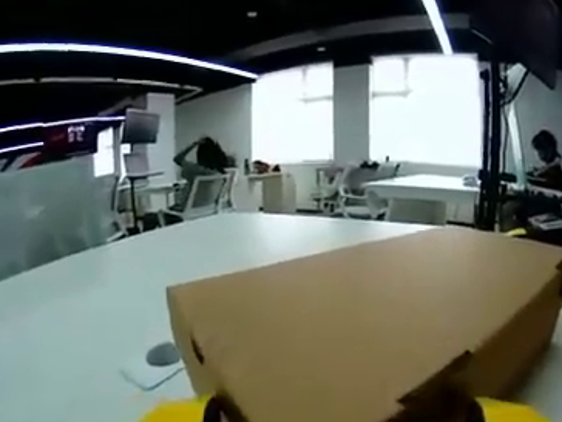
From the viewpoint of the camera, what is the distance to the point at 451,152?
4.217 metres

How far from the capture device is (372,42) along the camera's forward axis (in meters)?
4.516

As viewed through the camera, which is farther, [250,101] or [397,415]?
[250,101]

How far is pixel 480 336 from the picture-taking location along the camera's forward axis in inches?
4.09

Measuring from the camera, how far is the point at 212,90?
623.9 cm

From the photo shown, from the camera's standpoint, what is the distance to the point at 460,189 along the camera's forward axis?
6.632 feet

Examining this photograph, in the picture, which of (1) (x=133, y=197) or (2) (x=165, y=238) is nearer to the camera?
(2) (x=165, y=238)

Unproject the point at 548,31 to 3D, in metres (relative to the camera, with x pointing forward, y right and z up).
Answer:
(0.735, 0.891, 0.710)

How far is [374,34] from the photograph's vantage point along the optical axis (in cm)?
427.9

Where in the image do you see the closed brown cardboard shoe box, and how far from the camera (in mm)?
[369,351], 105 mm

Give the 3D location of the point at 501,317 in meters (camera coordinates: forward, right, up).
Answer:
(0.115, 0.098, -0.046)

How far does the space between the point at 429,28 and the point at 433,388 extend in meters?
4.809

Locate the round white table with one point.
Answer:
(6, 396)

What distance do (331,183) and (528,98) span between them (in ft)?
10.589

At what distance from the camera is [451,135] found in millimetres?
4189

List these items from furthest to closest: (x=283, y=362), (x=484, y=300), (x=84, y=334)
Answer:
(x=84, y=334), (x=484, y=300), (x=283, y=362)

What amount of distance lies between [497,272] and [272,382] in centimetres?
16.1

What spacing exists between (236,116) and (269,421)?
20.516 ft

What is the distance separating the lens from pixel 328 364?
0.101 m
